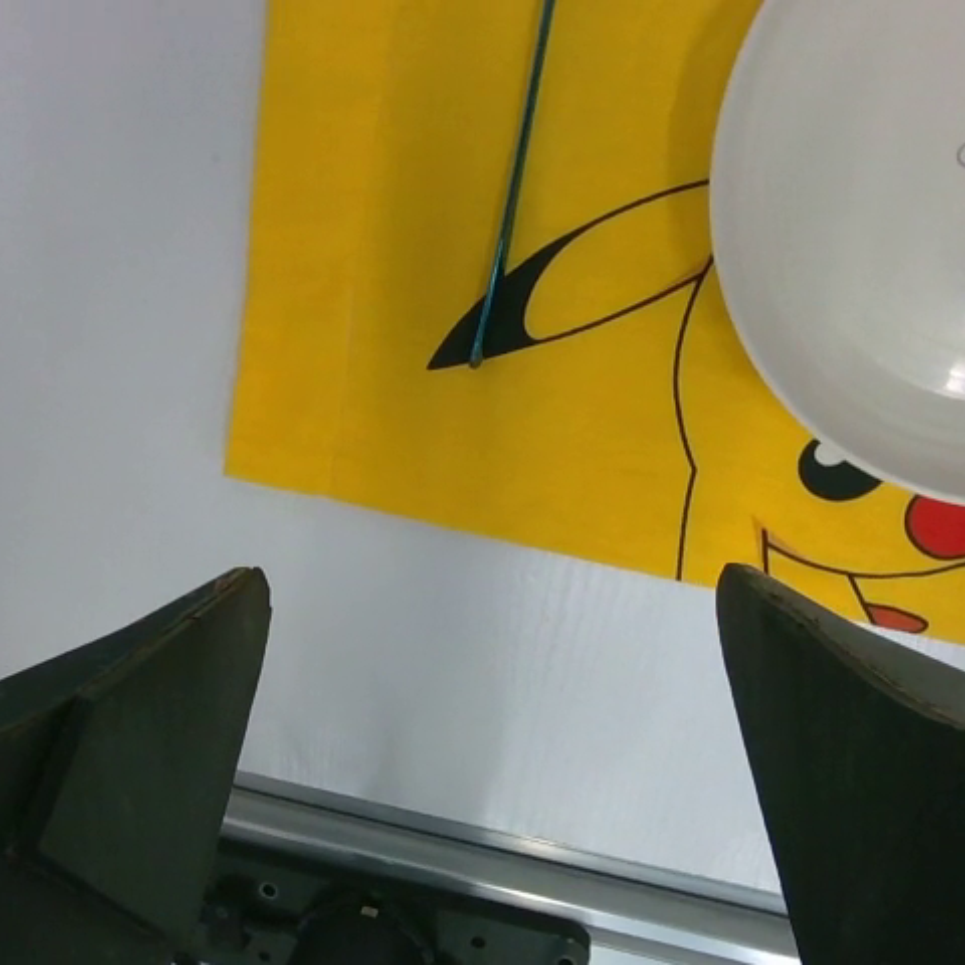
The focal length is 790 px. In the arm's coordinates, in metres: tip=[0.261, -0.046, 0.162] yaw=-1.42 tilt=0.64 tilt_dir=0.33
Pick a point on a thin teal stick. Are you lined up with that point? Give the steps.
Thin teal stick: at (521, 149)
Spot straight below the gripper: (549, 439)
Error right in the picture ≈ -0.009 m
Error up in the picture ≈ 0.100 m
Picture right, in the arm's axes = (cos(yaw), sin(yaw)) = (cos(-1.42), sin(-1.42)) = (0.150, -0.989)
Picture up, in the arm's axes = (-sin(yaw), cos(yaw)) = (0.989, 0.150)
Move = error right × picture right + error up × picture up = -0.009 × (0.150, -0.989) + 0.100 × (0.989, 0.150) = (0.098, 0.024) m
Goal = tip + move = (0.261, -0.046) + (0.098, 0.024) = (0.359, -0.022) m
Distance to move = √(0.098² + 0.024²) = 0.101 m
Lined up (within 0.02 m)? 0.101 ≥ 0.02, so no
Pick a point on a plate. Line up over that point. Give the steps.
Plate: at (913, 161)
Spot straight below the gripper: (549, 439)
Error right in the picture ≈ 0.113 m
Error up in the picture ≈ 0.092 m
Picture right, in the arm's axes = (cos(yaw), sin(yaw)) = (cos(-1.42), sin(-1.42)) = (0.150, -0.989)
Picture up, in the arm's axes = (-sin(yaw), cos(yaw)) = (0.989, 0.150)
Move = error right × picture right + error up × picture up = 0.113 × (0.150, -0.989) + 0.092 × (0.989, 0.150) = (0.108, -0.098) m
Goal = tip + move = (0.261, -0.046) + (0.108, -0.098) = (0.369, -0.144) m
Distance to move = √(0.108² + (-0.098)²) = 0.146 m
Already lined up (within 0.02 m)? 0.146 ≥ 0.02, so no
